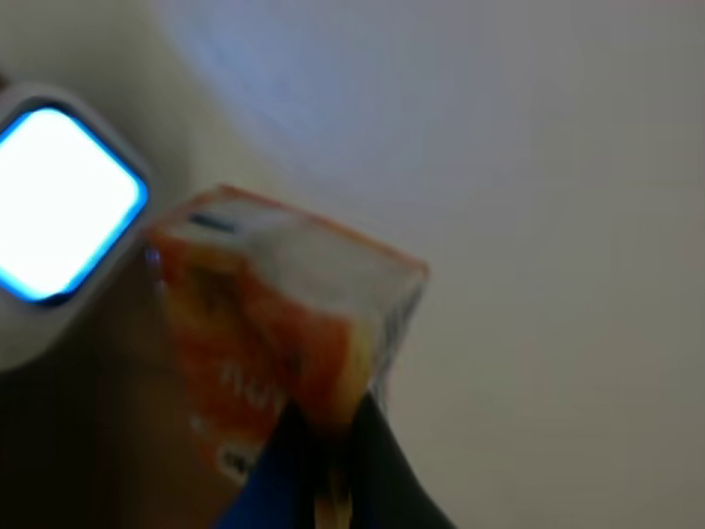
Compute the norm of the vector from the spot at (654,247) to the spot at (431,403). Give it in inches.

I get 9.9 in.

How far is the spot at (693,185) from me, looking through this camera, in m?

Looks like 0.246 m.

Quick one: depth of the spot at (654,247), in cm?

Maybe 27.8 cm.

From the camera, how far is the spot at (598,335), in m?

Approximately 0.343 m.

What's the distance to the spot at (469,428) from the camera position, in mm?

Somewhere near 484 mm.

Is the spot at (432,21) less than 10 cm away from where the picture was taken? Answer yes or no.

no

